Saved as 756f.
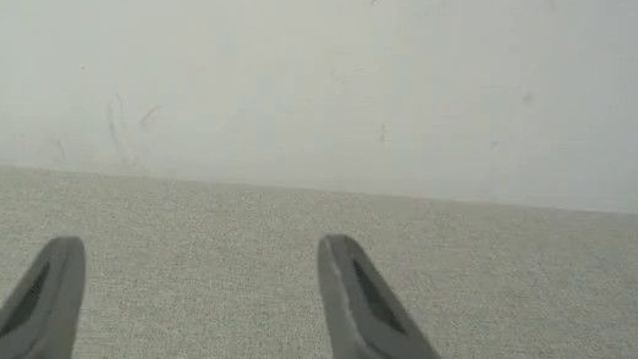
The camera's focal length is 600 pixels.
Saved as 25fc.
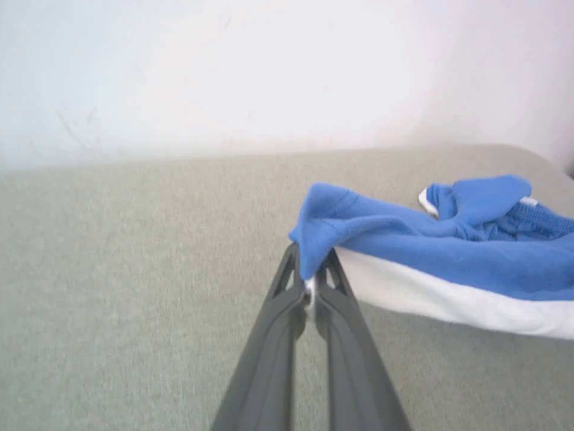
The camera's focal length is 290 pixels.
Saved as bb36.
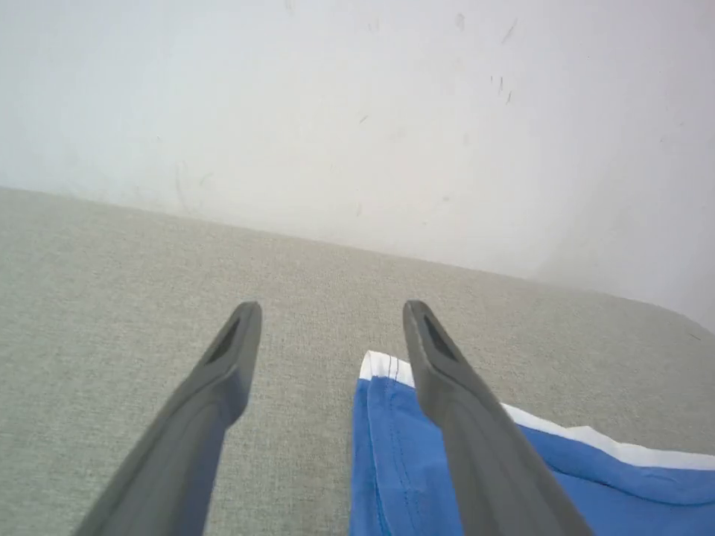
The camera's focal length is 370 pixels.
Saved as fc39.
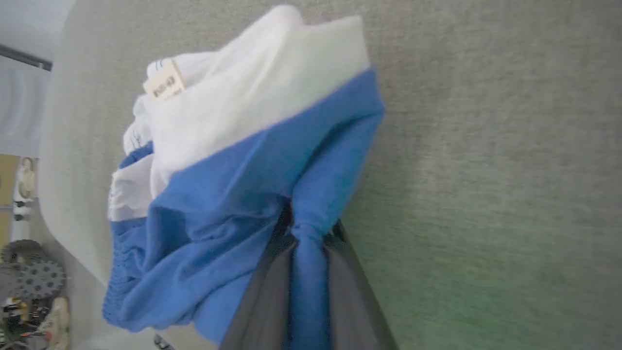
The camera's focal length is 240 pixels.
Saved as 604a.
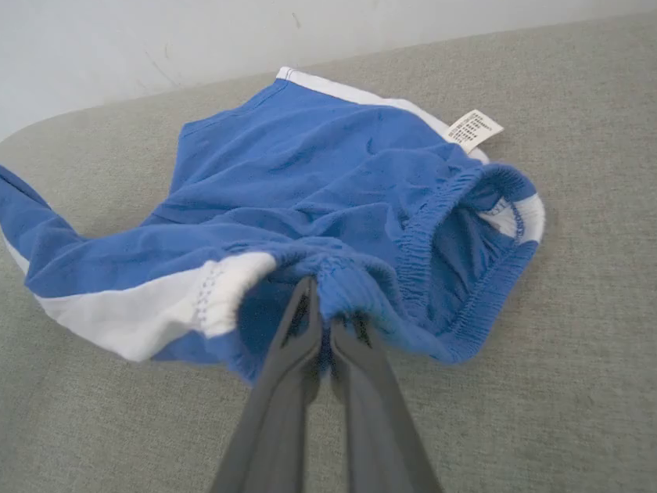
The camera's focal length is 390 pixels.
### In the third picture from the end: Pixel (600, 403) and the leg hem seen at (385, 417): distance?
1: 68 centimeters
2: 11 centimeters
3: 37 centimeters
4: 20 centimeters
4: 20 centimeters

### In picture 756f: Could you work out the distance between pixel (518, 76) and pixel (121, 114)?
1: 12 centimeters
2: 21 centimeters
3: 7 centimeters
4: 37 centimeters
4: 37 centimeters

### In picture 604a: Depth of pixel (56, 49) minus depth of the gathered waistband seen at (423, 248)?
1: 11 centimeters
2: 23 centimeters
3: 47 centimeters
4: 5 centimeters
3: 47 centimeters

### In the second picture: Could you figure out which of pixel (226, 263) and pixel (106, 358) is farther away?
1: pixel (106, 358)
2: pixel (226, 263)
2: pixel (226, 263)

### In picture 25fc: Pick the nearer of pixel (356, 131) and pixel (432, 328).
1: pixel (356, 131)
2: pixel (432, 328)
2: pixel (432, 328)

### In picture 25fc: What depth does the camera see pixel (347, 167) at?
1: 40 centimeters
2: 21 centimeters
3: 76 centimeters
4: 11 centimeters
1: 40 centimeters

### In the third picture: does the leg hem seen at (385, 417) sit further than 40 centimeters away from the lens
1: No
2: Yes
1: No

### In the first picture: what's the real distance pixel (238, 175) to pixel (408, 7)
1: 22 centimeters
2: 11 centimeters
1: 22 centimeters

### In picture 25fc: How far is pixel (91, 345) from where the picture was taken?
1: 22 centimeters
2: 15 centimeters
1: 22 centimeters

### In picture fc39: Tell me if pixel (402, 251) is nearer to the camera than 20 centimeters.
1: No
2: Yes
2: Yes

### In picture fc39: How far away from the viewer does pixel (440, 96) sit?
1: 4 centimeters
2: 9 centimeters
2: 9 centimeters

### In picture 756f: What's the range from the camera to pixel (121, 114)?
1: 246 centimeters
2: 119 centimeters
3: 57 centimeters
3: 57 centimeters

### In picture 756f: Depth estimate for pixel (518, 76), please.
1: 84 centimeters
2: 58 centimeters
2: 58 centimeters

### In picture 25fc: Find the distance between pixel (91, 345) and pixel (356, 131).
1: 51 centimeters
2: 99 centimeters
1: 51 centimeters

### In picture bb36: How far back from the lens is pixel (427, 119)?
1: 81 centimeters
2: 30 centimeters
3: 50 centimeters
3: 50 centimeters

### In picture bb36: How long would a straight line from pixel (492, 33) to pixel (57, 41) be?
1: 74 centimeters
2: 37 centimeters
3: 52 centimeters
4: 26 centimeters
3: 52 centimeters

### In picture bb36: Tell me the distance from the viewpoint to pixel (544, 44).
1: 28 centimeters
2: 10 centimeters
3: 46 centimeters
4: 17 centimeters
3: 46 centimeters

